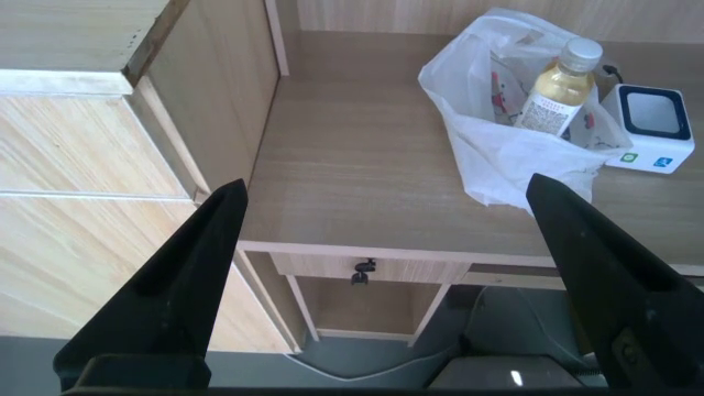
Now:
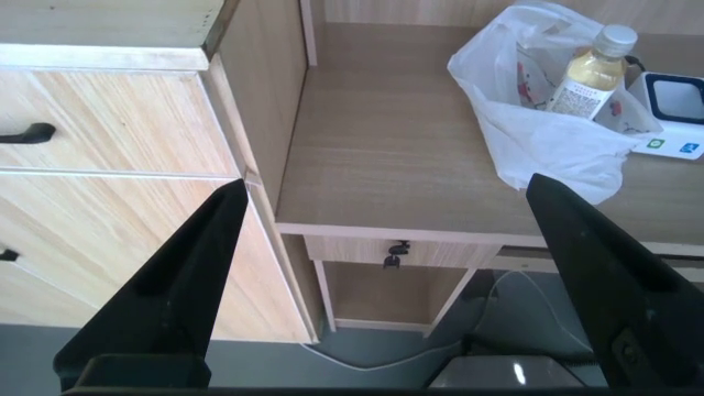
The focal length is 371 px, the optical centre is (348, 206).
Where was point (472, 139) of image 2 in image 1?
[443, 152]
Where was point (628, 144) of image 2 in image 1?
[596, 160]
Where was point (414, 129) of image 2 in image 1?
[384, 141]
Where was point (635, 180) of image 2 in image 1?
[608, 195]
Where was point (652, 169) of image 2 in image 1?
[626, 184]
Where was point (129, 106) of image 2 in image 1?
[59, 128]
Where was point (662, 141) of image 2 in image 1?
[635, 155]
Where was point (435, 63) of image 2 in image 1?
[408, 73]
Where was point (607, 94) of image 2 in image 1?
[575, 108]
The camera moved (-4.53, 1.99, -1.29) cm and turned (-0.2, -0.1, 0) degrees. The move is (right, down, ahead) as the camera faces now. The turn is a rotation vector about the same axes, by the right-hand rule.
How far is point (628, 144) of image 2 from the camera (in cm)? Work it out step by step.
Same point in image 1: (596, 160)
Lens distortion: small
Corrected for the turn = (596, 160) rotated by (0.2, 0.1, 0) degrees = (597, 159)
Shift in x = 597 − 628 = -31 px
Pixels from centre = 597 − 348 = 249 px
Depth = (focal length × move right − pixels from centre × move ahead) / shift = (371 × (-4.53) − 249 × (-1.29)) / (-31) = (-1680.63 − (-321.21)) / (-31) = -1359.42 / (-31) = 43.9 cm
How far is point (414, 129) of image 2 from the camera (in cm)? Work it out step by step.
Same point in image 1: (384, 141)
Lens distortion: small
Corrected for the turn = (384, 141) rotated by (0.2, 0.1, 0) degrees = (385, 140)
Shift in x = 385 − 414 = -29 px
Pixels from centre = 385 − 348 = 37 px
Depth = (focal length × move right − pixels from centre × move ahead) / shift = (371 × (-4.53) − 37 × (-1.29)) / (-29) = (-1680.63 − (-47.73)) / (-29) = -1632.9 / (-29) = 56.3 cm
